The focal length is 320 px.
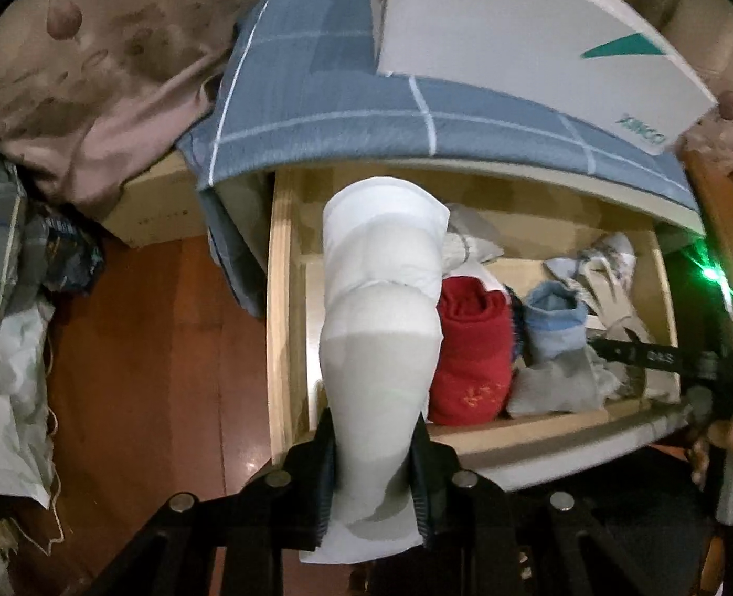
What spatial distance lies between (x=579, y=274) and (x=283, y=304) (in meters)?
0.29

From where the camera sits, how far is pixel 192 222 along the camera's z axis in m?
0.57

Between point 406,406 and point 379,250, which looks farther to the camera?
point 379,250

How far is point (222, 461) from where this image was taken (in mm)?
520

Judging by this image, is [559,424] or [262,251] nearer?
[559,424]

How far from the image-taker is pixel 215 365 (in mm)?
571

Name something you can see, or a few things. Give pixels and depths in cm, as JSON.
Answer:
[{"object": "red roll", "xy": [473, 352], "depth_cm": 19.0}, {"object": "rolled white garment", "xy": [381, 304], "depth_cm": 10.8}, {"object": "open wooden drawer", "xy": [282, 325], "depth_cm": 20.9}, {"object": "blue checked sheet", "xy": [350, 105], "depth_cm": 17.2}]

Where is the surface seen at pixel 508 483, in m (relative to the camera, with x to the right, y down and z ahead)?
(0.083, 0.106, 0.152)

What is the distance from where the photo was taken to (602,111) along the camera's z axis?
179 mm

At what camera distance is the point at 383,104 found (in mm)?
174

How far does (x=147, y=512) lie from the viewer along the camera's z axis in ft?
1.53

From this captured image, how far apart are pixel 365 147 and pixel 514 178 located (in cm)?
9.8

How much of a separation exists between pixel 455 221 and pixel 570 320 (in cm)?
13.3

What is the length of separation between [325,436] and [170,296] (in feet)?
2.12

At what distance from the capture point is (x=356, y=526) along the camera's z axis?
98mm

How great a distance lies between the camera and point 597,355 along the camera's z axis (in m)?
0.22

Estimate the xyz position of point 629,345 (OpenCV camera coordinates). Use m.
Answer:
(0.211, 0.032, 0.193)

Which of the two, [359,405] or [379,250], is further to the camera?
[379,250]
